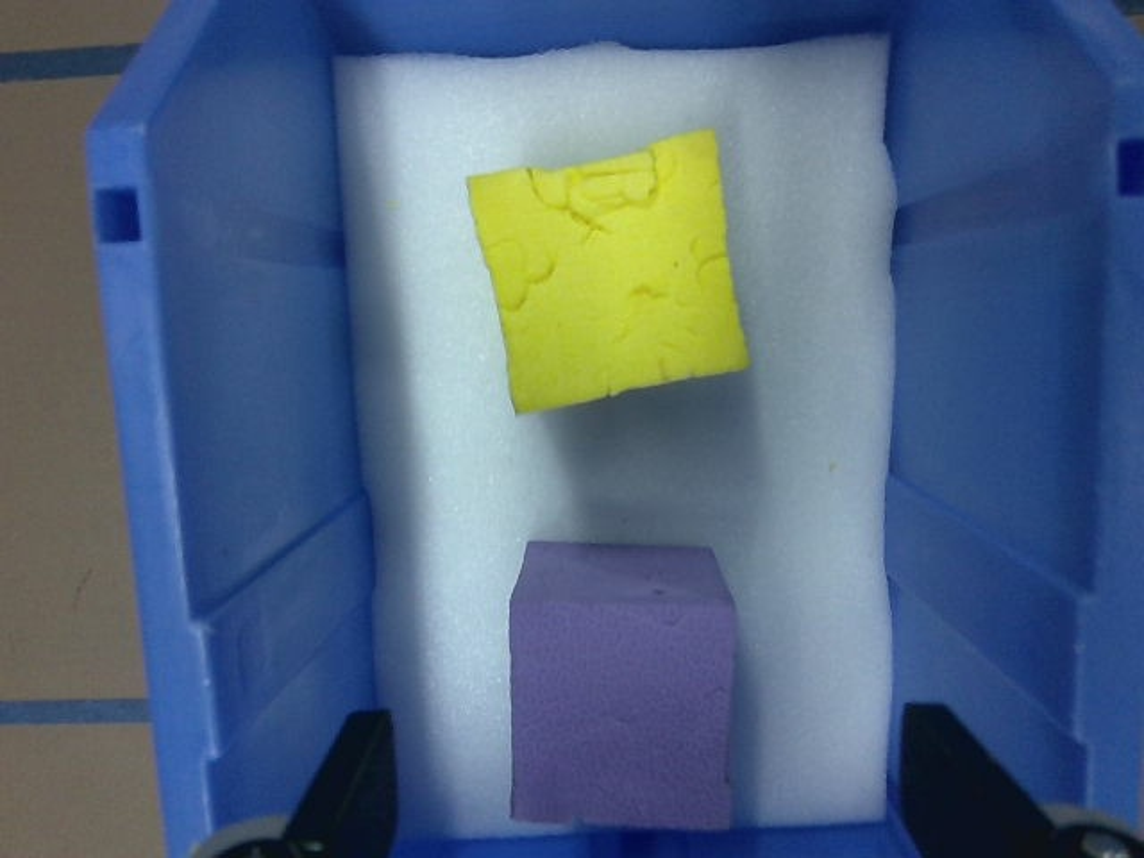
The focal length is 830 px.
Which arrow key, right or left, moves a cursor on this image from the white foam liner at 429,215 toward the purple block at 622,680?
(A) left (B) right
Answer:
(B) right
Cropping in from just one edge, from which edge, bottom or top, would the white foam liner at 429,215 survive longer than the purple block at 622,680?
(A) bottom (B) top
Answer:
(A) bottom
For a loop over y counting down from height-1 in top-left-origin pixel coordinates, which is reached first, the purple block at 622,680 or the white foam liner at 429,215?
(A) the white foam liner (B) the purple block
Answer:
(B) the purple block
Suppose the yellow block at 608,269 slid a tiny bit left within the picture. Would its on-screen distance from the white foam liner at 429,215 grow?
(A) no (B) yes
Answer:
(A) no
